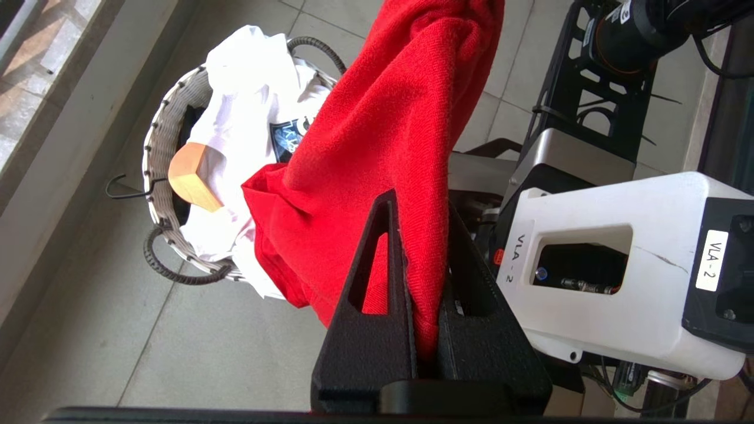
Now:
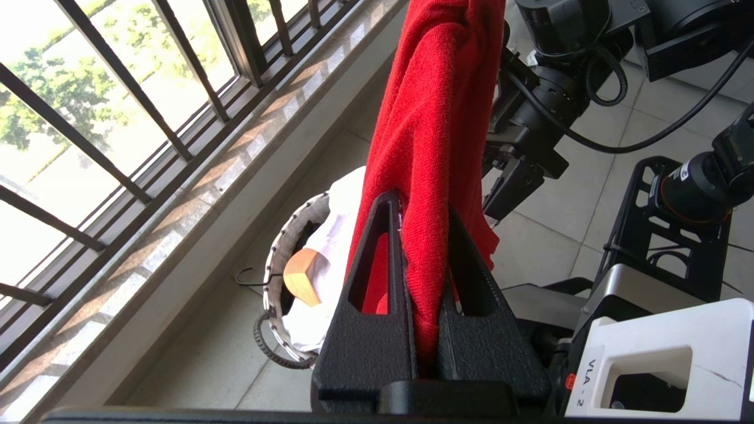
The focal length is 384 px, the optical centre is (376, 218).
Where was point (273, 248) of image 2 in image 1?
[147, 148]
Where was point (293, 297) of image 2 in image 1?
[188, 203]
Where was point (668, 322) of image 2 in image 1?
[606, 197]
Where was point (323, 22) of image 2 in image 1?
out of view
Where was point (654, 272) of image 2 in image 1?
[582, 134]
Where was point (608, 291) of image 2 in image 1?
[537, 159]
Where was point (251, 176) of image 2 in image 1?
[93, 50]
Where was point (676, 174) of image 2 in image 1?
[615, 15]
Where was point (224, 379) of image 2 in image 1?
[135, 294]
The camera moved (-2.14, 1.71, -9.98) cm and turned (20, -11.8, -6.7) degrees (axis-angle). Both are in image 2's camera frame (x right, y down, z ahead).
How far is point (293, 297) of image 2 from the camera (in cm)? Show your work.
In image 1: (188, 203)
Lens distortion: small
With the camera's turn undone = (188, 203) rotated by (-20, 11.8, 6.7) degrees = (269, 320)
Parallax in x = 269 - 293 = -24 px
Pixels from centre = 269 - 376 = -107 px
Depth = (focal length × move right - pixels from centre × move ahead) / parallax = (384 × (-2.14) - (-107) × (-9.98)) / (-24) = (-821.76 - 1067.86) / (-24) = -1889.62 / (-24) = 78.7 cm
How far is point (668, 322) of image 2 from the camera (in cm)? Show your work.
In image 1: (606, 197)
Lens distortion: small
With the camera's turn undone = (606, 197) rotated by (-20, 11.8, 6.7) degrees = (743, 383)
Parallax in x = 743 - 668 = 75 px
Pixels from centre = 743 - 376 = 367 px
Depth = (focal length × move right - pixels from centre × move ahead) / parallax = (384 × (-2.14) - 367 × (-9.98)) / 75 = (-821.76 - (-3662.66)) / 75 = 2840.9 / 75 = 37.9 cm
